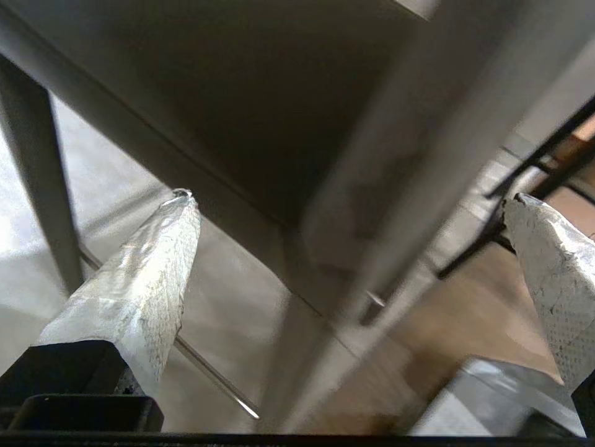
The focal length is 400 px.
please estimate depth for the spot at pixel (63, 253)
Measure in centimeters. 58.1 centimeters
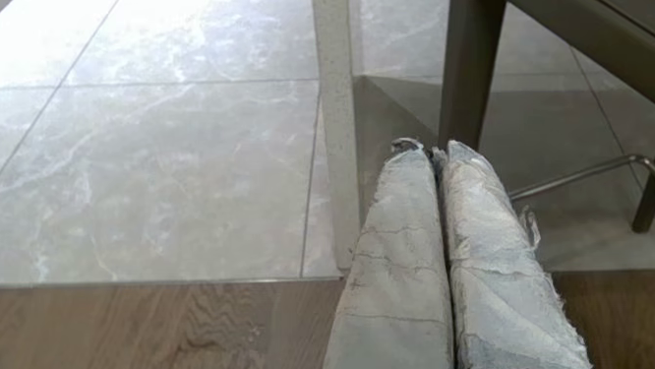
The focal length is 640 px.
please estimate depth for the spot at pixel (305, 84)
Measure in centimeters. 142.1 centimeters
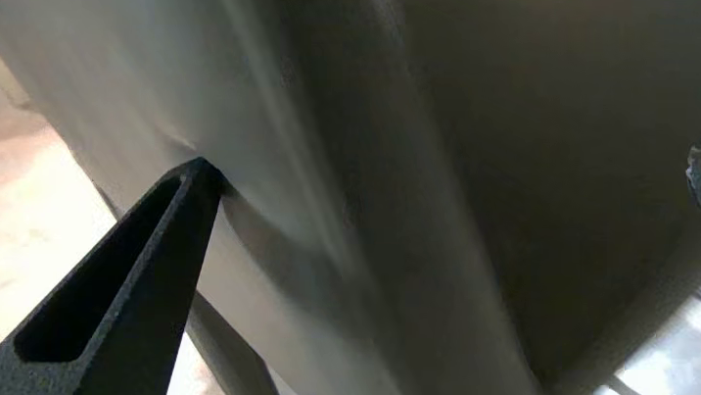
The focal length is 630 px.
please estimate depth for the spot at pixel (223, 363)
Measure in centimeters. 58.0 centimeters
